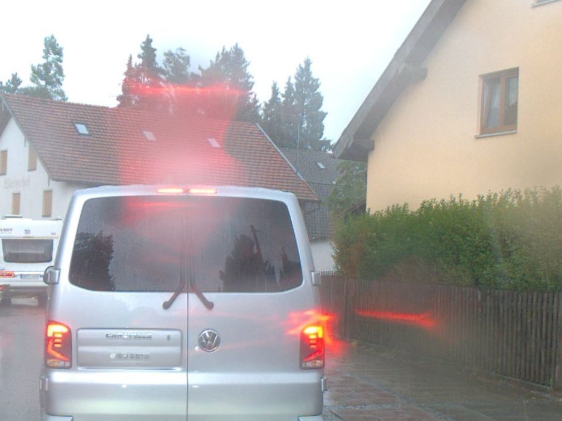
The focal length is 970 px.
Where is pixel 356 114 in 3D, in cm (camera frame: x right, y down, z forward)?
(169, -208, 2278)

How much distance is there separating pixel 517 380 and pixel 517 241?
64.7 inches

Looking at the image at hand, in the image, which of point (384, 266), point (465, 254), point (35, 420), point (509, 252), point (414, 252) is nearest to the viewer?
point (35, 420)

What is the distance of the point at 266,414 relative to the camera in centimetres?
595

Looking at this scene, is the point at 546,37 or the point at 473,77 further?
the point at 473,77

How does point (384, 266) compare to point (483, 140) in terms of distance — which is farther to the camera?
point (483, 140)

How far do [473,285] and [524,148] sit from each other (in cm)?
683

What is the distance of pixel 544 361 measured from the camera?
11.3m

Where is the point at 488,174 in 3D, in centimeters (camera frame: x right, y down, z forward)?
(412, -68, 2018)

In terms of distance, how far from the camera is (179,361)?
231 inches

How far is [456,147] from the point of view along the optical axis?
20976 millimetres

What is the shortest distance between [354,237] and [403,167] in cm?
550

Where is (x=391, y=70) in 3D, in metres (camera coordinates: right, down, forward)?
(2.40, -2.92, 21.94)

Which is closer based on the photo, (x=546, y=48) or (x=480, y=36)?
(x=546, y=48)

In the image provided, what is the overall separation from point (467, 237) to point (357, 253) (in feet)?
12.5

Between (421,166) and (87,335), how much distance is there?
54.7 feet

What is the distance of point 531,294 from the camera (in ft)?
38.1

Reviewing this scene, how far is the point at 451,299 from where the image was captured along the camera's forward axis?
533 inches

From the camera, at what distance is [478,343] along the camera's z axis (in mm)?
12800

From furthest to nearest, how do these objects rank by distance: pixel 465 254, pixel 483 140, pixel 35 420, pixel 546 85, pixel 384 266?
pixel 483 140 > pixel 546 85 > pixel 384 266 > pixel 465 254 > pixel 35 420

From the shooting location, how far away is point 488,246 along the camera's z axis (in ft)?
42.3

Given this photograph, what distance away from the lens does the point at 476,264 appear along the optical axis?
43.7ft

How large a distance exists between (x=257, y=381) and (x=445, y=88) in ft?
53.1
